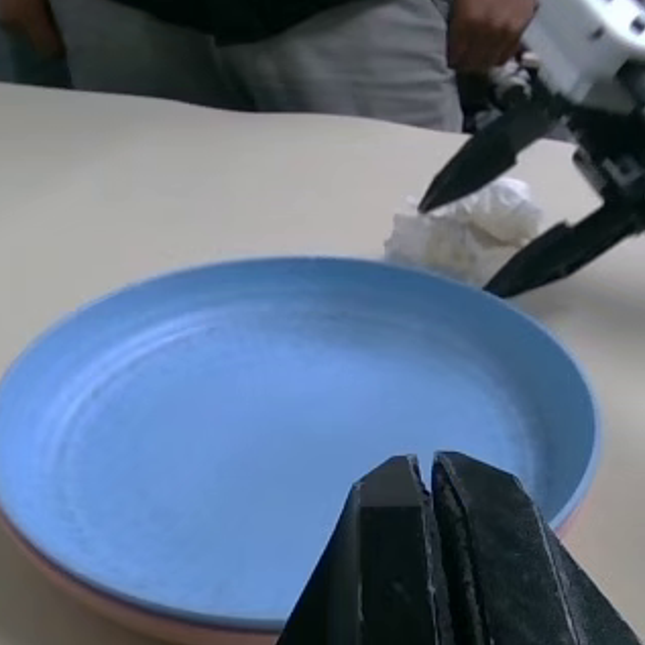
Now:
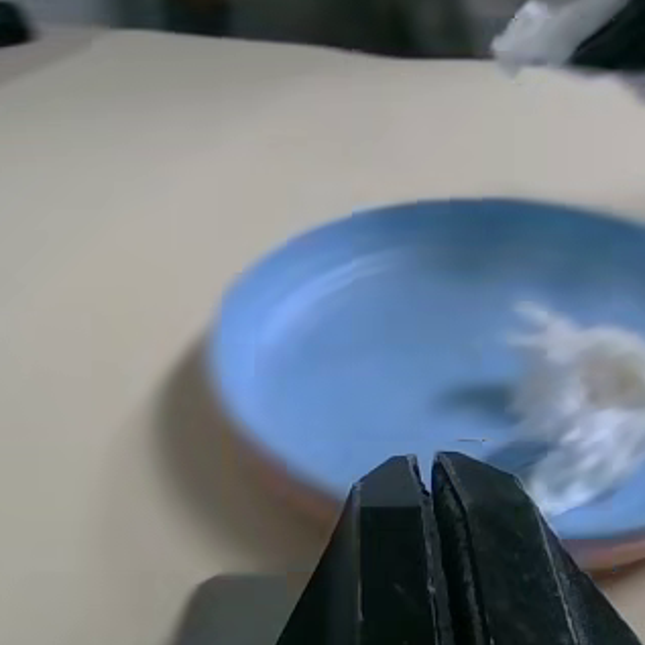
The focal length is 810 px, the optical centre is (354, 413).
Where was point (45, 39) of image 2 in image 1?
out of view
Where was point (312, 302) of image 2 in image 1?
[114, 366]
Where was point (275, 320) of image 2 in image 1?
[70, 387]
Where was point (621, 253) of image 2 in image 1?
[433, 306]
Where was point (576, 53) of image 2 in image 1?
moved
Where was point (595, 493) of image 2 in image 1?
hidden
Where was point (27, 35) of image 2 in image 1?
out of view
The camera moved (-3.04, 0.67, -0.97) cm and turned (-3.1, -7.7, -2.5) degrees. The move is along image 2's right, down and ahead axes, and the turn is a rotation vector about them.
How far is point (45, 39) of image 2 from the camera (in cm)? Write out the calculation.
Match in image 1: out of view, so can't triangulate
Estimated depth ≈ 77.2 cm
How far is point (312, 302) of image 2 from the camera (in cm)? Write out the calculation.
Match in image 1: (114, 366)
Lens distortion: small
Without the rotation = (114, 366) rotated by (3.1, 7.7, 2.5) degrees = (231, 316)
Disparity in x = 231 − 312 = -81 px
Pixels from centre = 231 − 354 = -123 px
Depth = (focal length × move right − pixels from centre × move ahead) / disparity = (810 × (-3.04) − (-123) × (-0.97)) / (-81) = (-2462.4 − 119.31) / (-81) = -2581.71 / (-81) = 31.9 cm
